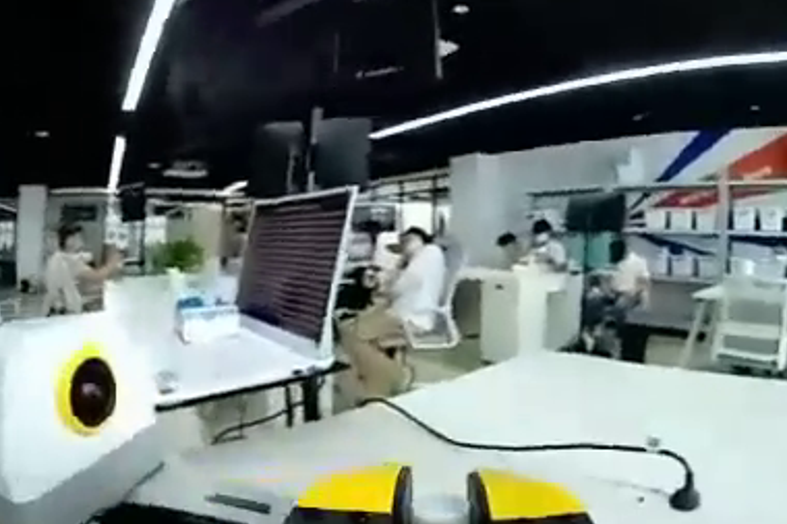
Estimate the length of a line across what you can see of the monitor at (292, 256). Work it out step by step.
True size ~ 22.0 cm
Endpoints: (279, 327), (305, 195)
Size in the image = sqrt((305 - 279)**2 + (327 - 195)**2) = 135 px
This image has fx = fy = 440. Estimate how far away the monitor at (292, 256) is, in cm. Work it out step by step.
Distance from the camera = focal length * true size / size in the image = 440 * 22.0 / 135 = 71.7 cm
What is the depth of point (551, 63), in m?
3.662
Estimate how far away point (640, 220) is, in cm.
489.1
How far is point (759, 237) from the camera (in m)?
3.828
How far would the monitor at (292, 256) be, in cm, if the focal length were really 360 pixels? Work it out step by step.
Distance from the camera = focal length * true size / size in the image = 360 * 22.0 / 135 = 58.7 cm
